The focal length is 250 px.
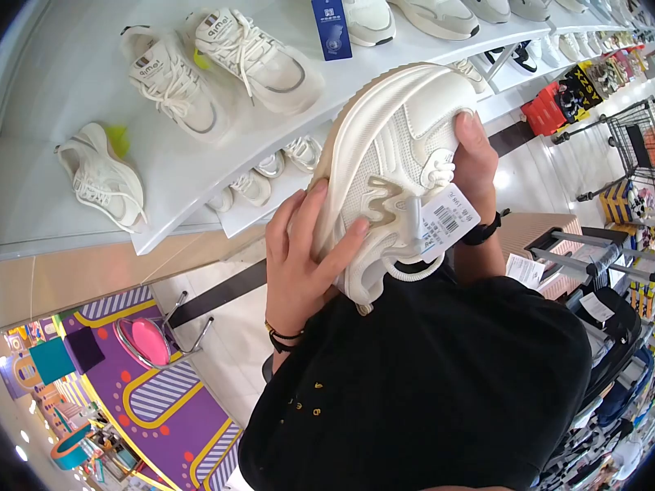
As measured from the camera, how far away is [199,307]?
161.1 centimetres

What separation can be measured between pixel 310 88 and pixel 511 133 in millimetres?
1725

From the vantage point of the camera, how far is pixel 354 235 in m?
0.21

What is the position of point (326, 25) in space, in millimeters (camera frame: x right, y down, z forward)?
(-3, -323, 264)

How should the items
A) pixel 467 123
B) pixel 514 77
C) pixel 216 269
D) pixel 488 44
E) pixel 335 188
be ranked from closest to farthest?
pixel 467 123
pixel 335 188
pixel 488 44
pixel 514 77
pixel 216 269

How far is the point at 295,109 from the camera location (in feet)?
0.98

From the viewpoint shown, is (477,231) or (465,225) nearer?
(465,225)

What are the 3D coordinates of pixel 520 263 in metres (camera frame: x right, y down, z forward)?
(0.663, 0.072, 0.677)

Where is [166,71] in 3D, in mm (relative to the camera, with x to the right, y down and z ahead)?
(-204, -212, 207)

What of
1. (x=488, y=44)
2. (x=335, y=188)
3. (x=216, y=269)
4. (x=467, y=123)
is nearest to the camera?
(x=467, y=123)

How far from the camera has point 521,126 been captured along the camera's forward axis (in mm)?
1180

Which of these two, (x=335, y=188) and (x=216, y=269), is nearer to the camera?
(x=335, y=188)

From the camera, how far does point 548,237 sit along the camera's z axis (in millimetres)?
650

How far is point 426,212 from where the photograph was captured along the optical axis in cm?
19.0

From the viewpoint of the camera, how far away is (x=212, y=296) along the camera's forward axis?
1573mm

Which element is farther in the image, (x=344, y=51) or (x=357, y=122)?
(x=344, y=51)

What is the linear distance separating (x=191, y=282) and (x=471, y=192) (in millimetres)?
1757

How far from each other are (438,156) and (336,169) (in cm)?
8.7

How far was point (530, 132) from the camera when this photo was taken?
1.19 metres

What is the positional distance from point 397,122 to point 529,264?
0.82 meters

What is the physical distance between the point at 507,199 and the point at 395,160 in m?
1.52

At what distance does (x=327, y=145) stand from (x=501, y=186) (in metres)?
1.50

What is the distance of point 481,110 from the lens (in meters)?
1.16
